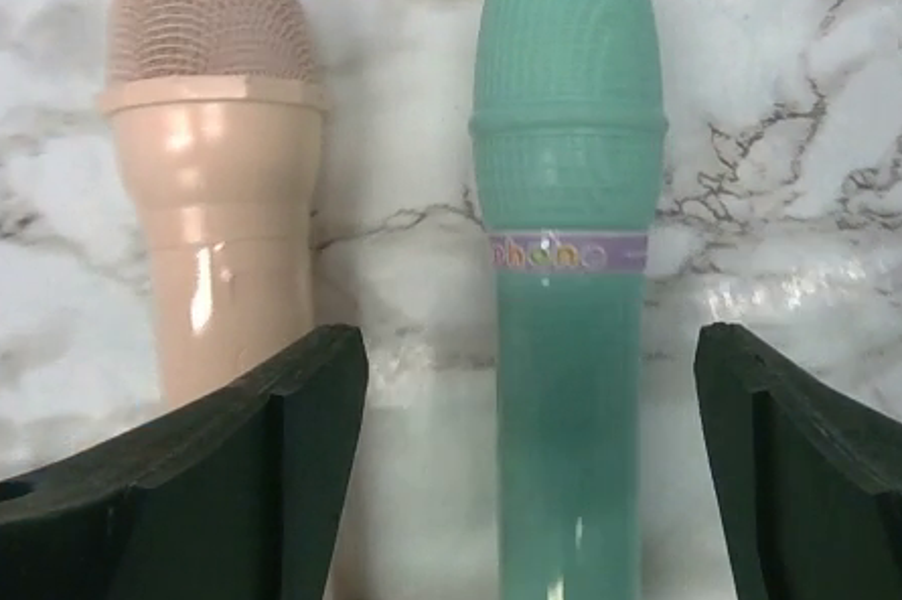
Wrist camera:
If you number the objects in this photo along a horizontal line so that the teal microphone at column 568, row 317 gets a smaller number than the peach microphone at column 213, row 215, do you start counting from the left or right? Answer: Right.
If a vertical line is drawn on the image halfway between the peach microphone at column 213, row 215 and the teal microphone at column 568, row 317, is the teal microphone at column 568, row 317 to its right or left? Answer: Right.
